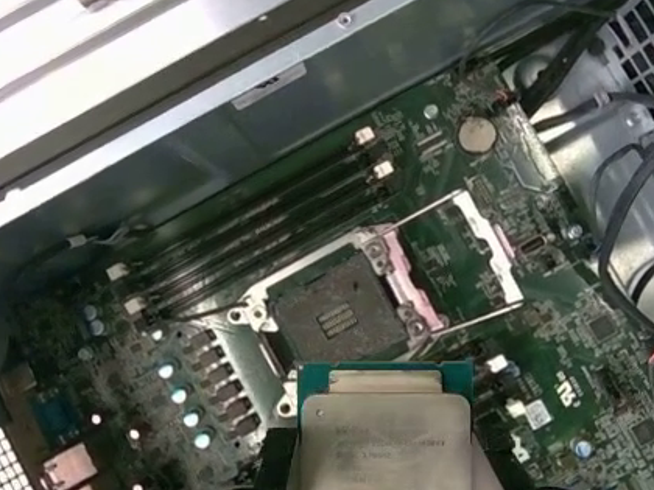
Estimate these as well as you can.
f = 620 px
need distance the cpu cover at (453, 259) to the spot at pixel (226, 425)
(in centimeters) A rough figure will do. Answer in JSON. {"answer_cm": 15}
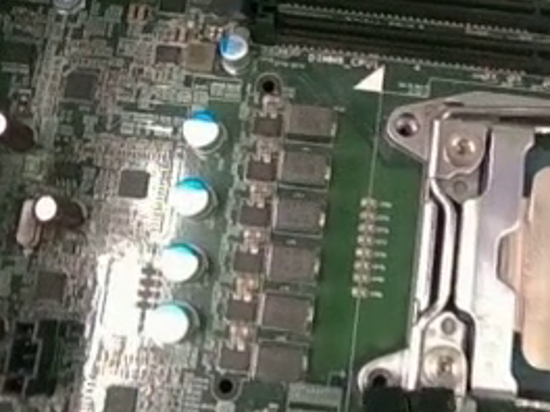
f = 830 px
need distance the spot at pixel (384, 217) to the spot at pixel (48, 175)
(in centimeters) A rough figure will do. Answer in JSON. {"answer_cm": 7}
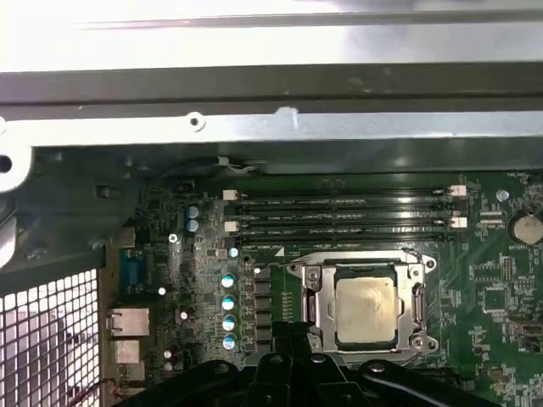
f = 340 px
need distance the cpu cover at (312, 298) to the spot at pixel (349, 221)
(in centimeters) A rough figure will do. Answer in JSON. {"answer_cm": 6}
